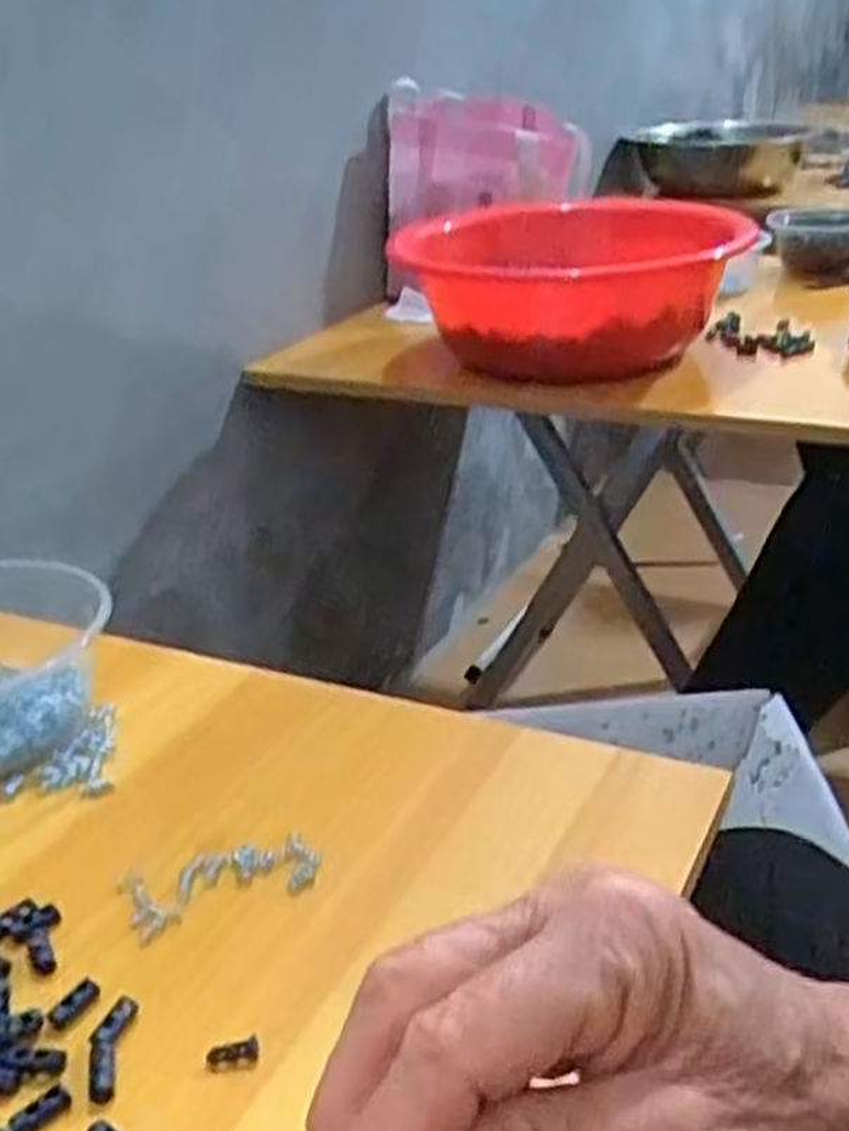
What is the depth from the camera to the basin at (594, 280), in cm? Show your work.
Edges: (387, 241), (756, 241)
True size parallel to the image plane ≈ 35.7 cm
Apparent size = 756 - 387 = 369 px
Focal length ≈ 1070 px
Depth = focal length × true size / apparent size = 1070 × 35.7 / 369 = 103.5 cm
